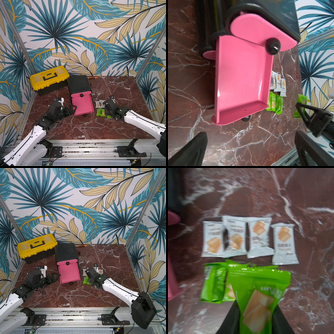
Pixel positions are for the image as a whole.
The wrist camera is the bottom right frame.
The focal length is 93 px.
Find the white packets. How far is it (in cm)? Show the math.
Position in the image: (283, 242)
Edges: (283, 223), (285, 264)
Size in the image = √((285 − 283)² + (264 − 223)²) = 41 px
True size ≈ 8.6 cm
Distance from the camera = focal length × true size ÷ size in the image = 93 × 8.6 ÷ 41 = 19.5 cm
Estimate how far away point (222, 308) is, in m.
0.187
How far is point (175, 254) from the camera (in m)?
0.202
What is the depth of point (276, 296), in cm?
7.3
